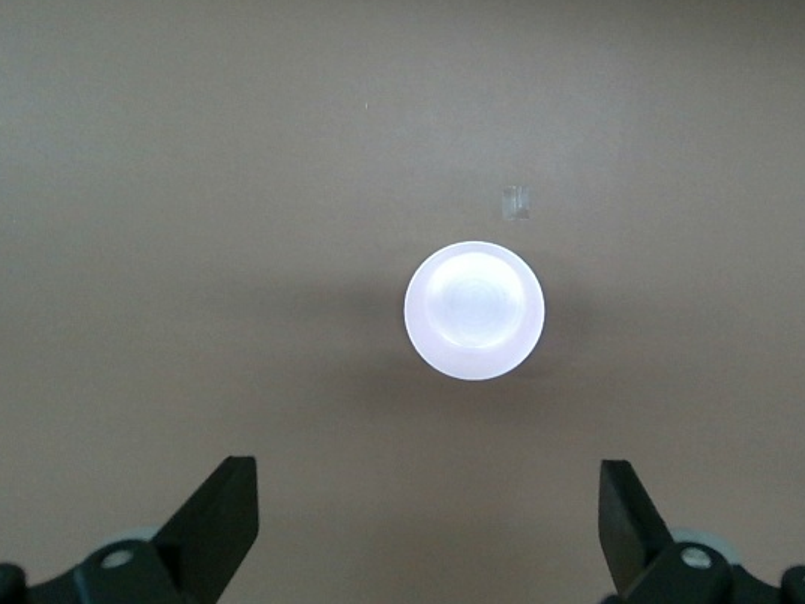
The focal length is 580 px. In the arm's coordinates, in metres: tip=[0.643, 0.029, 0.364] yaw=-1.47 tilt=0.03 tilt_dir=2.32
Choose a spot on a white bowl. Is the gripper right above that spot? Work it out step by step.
White bowl: at (474, 296)
Where the gripper would land: (465, 276)
Offset right in the image: about 0.007 m
Offset up in the image: about -0.018 m
Image right, in the arm's axes = (cos(yaw), sin(yaw)) = (cos(-1.47), sin(-1.47)) = (0.101, -0.995)
Image up, in the arm's axes = (-sin(yaw), cos(yaw)) = (0.995, 0.101)
Move = offset right * image right + offset up * image up = 0.007 * (0.101, -0.995) + (-0.018) * (0.995, 0.101) = (-0.017, -0.009) m
New position = tip + move = (0.643, 0.029) + (-0.017, -0.009) = (0.626, 0.020) m
Distance to move = sqrt((-0.017)^2 + (-0.009)^2) = 0.019 m
Lined up (within 0.02 m)? 0.019 < 0.02, so yes
